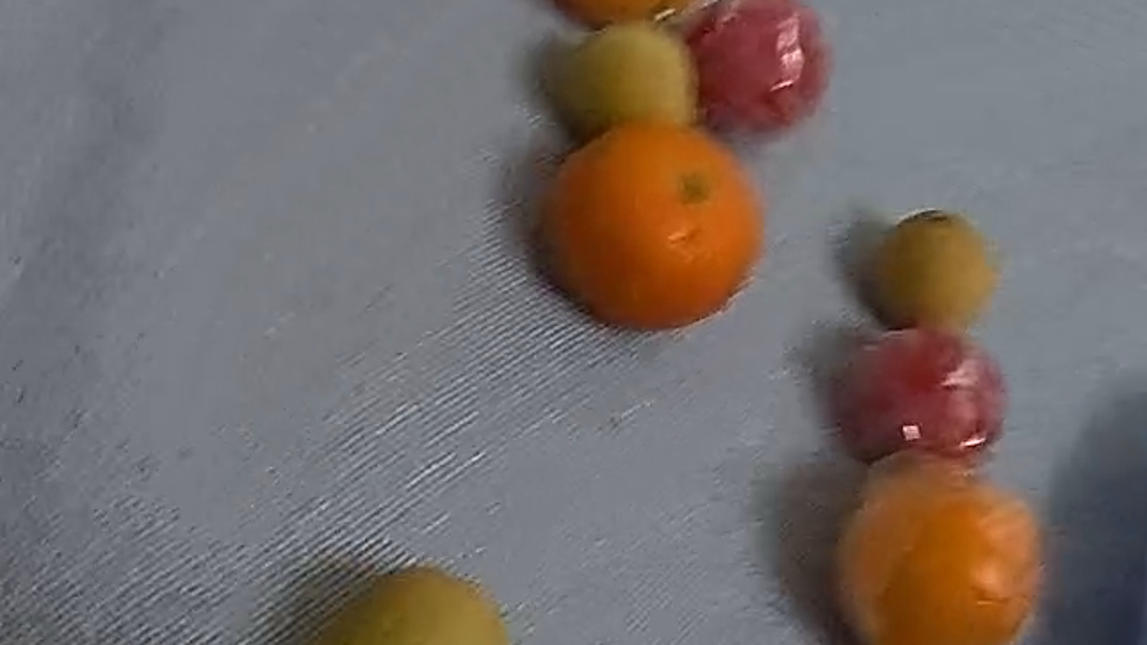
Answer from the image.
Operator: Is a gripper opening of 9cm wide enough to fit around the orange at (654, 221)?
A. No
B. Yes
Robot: B.
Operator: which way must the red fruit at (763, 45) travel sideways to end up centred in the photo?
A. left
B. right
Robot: A.
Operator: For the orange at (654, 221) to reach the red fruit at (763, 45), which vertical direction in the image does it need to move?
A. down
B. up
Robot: B.
